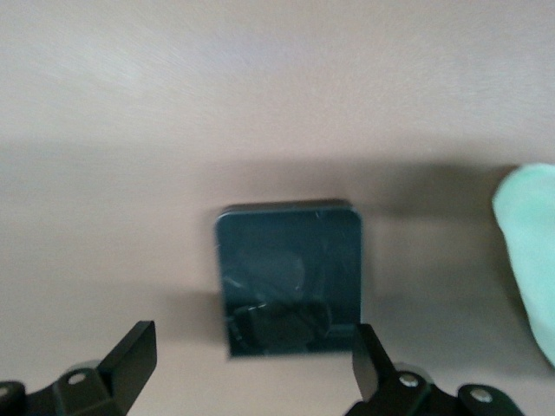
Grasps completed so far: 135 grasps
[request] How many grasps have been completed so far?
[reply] 135 grasps have been completed so far.
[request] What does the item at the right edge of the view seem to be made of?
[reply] Possibly soft fabric or foam
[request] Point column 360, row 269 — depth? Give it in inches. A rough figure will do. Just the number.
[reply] 7
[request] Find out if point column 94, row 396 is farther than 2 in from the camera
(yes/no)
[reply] yes
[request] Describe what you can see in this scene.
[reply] A dark, glossy, square-ish object with rounded corners sits on a pale surface near two black gripper fingers. Part of a mint-green object shows at the right edge. Soft shadows fall across the surface.
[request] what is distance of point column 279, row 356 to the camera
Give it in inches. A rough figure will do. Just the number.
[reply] 8
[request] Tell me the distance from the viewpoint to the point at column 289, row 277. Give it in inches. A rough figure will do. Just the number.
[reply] 7
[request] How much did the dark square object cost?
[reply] Can't tell from the photo.
